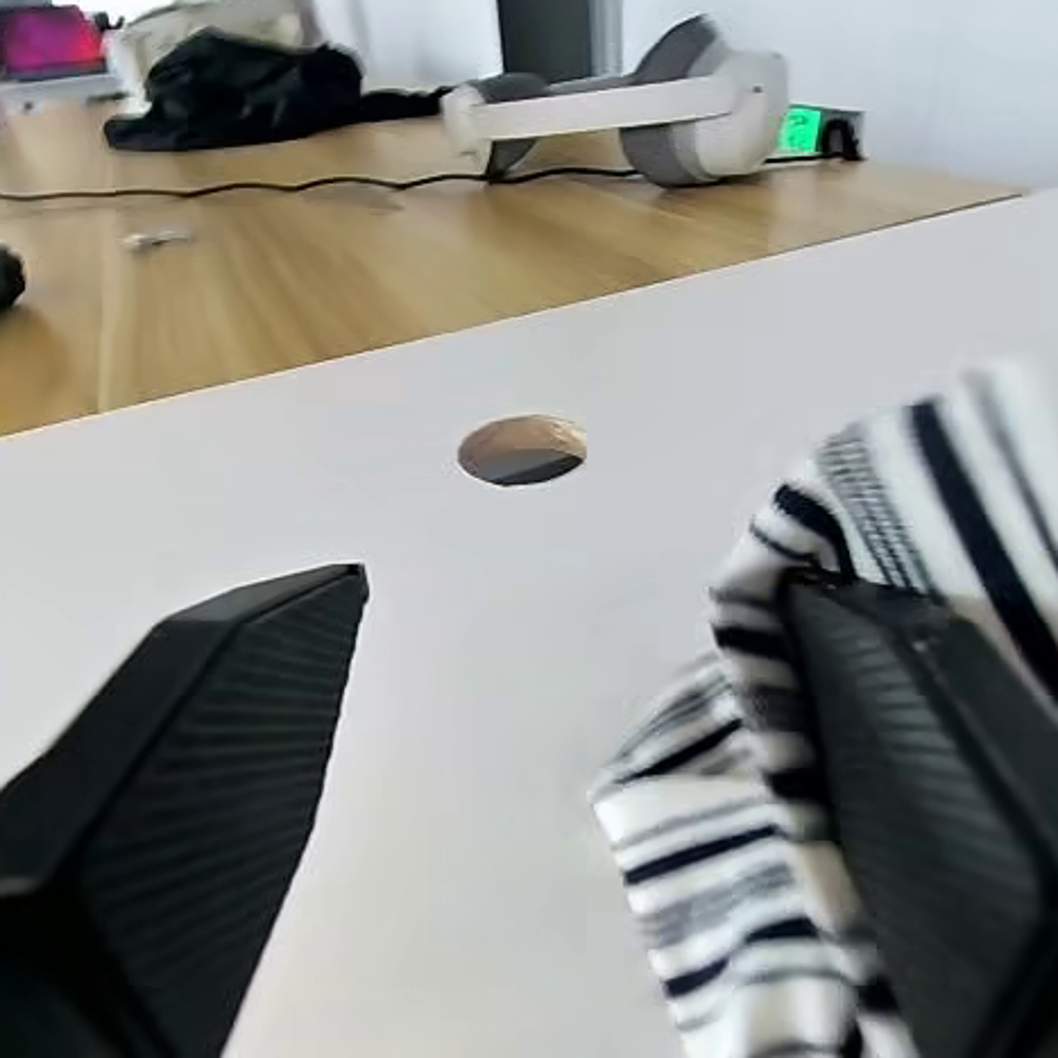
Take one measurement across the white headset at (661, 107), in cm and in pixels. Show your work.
True span ≈ 26.6 cm
Endpoints: (458, 151), (788, 81)
Apparent span = √((788 - 458)² + (151 - 81)²) = 337 px
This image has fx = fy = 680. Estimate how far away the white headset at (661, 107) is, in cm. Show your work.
Distance from the camera = focal length · true span / apparent span = 680 · 26.6 / 337 = 53.7 cm
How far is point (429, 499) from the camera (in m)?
0.234
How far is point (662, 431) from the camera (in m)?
0.263
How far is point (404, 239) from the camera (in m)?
0.489
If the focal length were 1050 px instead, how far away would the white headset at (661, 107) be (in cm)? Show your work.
Distance from the camera = focal length · true span / apparent span = 1050 · 26.6 / 337 = 82.9 cm
